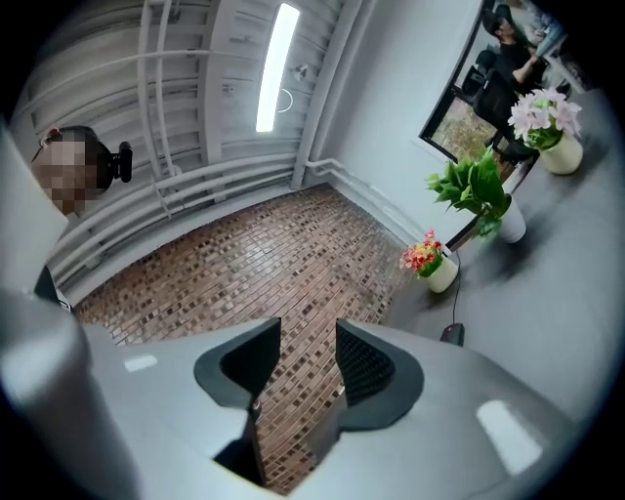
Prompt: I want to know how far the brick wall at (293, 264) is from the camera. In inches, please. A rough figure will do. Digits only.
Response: 57

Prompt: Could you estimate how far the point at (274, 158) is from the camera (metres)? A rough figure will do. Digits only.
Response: 1.70

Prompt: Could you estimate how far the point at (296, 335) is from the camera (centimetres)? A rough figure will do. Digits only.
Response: 104

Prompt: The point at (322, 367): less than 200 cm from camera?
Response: yep

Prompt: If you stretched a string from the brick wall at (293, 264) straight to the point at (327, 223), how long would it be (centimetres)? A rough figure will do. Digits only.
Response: 83

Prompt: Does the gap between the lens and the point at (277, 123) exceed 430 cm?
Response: nope

